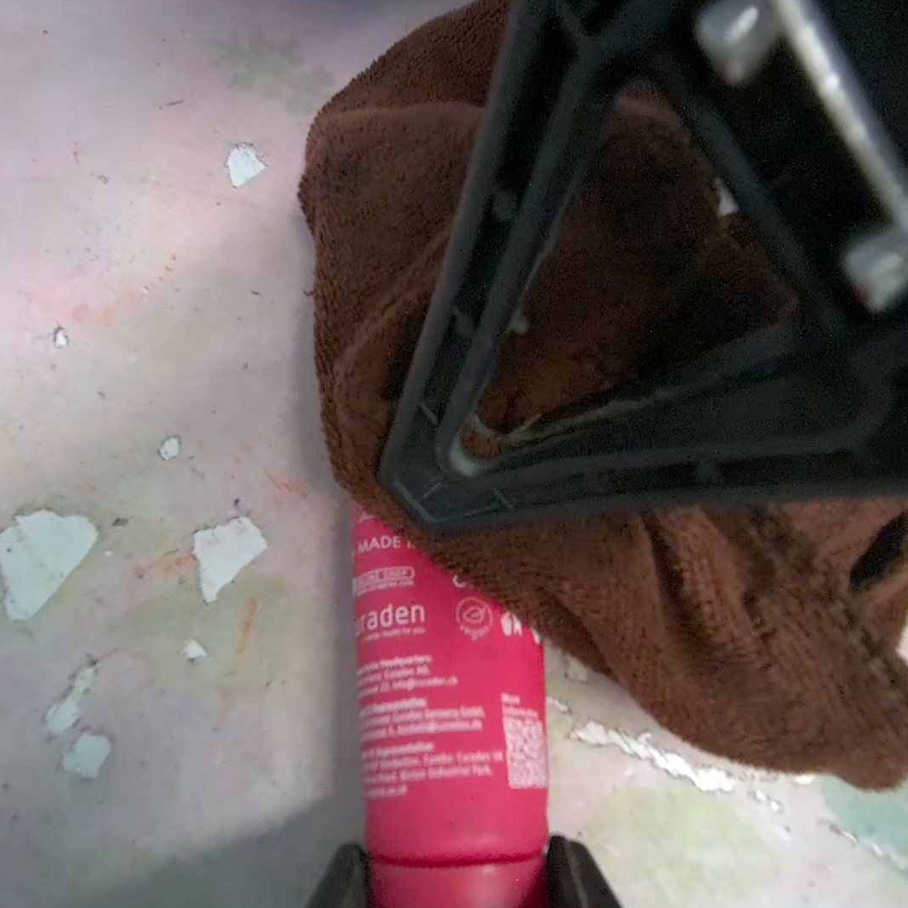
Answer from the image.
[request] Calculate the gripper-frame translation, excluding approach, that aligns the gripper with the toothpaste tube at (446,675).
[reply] left: 0 centimetres / up: 3 centimetres
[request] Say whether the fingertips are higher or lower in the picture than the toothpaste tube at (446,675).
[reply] lower
